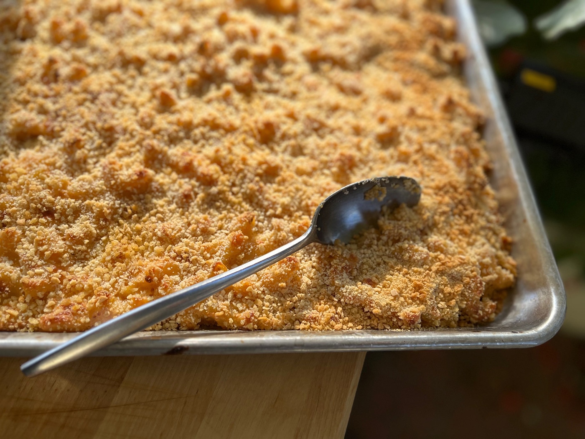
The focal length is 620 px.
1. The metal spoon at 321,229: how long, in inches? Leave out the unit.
8.1
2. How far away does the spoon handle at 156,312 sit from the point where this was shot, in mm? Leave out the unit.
259
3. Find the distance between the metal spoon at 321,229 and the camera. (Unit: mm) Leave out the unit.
305
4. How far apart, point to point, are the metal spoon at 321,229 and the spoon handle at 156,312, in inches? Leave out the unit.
3.6
